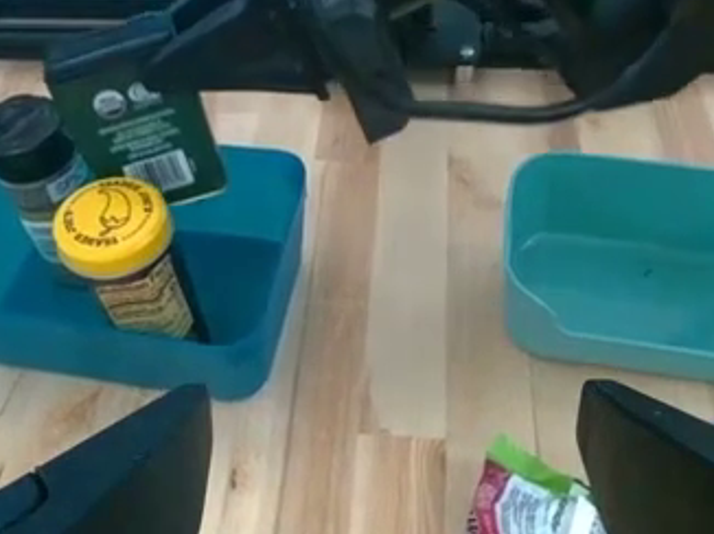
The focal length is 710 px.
- fingertip distance (the yellow-lidded jar seen at x=110, y=217) (cm): 22.3
- fingertip distance (the dark-lidded jar seen at x=27, y=154) (cm): 28.9
